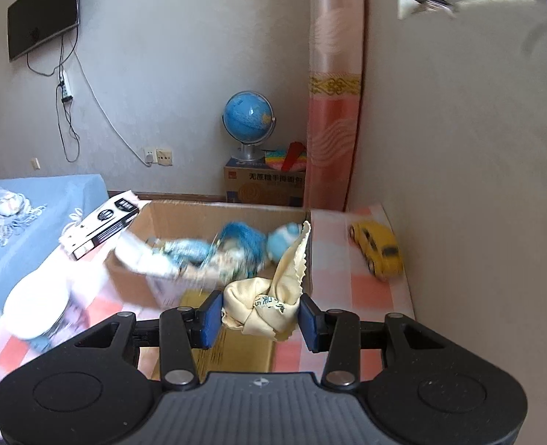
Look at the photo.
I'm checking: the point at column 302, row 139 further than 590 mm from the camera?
Yes.
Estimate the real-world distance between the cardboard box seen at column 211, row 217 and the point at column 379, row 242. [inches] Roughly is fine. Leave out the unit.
9
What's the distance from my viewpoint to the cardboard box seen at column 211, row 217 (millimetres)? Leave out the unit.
369
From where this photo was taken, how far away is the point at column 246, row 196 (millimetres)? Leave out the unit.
1124
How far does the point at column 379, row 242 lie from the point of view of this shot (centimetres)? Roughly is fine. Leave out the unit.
35
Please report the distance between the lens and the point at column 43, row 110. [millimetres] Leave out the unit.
1154
